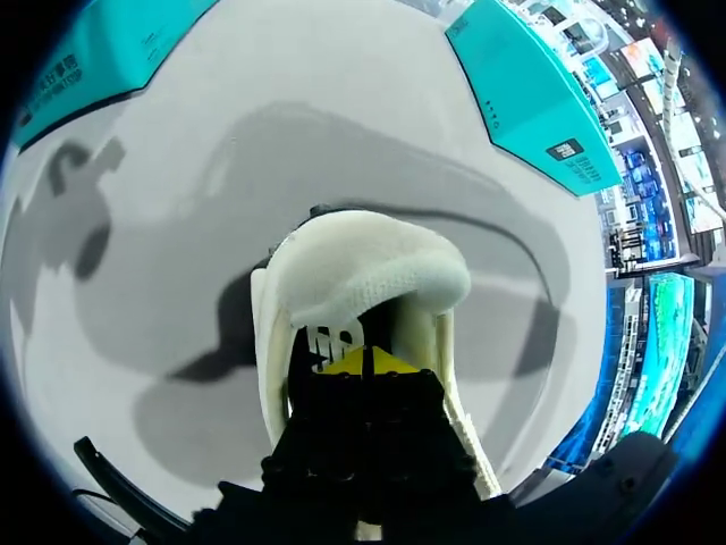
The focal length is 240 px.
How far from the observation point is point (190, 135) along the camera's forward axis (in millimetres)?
131

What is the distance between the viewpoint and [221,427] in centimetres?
11.8

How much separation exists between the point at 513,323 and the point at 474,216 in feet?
0.43

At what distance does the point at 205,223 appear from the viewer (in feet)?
0.44

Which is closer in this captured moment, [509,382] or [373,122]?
[373,122]

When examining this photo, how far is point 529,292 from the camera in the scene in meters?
0.25

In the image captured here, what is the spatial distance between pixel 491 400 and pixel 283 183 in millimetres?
295

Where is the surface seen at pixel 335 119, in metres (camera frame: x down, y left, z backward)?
(-0.121, 0.028, -0.179)

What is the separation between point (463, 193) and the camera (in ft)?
0.73

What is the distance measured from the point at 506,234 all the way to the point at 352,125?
20.2cm

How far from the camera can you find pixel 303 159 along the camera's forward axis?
0.543 feet

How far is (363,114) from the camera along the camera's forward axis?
0.625ft

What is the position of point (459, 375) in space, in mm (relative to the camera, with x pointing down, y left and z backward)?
(107, -86, -197)

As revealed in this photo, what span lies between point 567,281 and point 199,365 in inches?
19.54

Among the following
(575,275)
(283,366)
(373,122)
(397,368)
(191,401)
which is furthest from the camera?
(575,275)

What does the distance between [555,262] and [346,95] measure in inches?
14.30

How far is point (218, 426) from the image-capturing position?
0.385 feet

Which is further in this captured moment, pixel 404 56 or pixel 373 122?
pixel 404 56

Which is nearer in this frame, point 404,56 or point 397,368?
point 397,368

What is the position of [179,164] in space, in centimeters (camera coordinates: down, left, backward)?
(-7.3, 14.0, -12.8)

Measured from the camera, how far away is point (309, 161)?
0.548ft

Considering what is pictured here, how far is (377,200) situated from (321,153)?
57 mm

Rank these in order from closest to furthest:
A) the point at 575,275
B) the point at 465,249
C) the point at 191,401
the point at 191,401 < the point at 465,249 < the point at 575,275
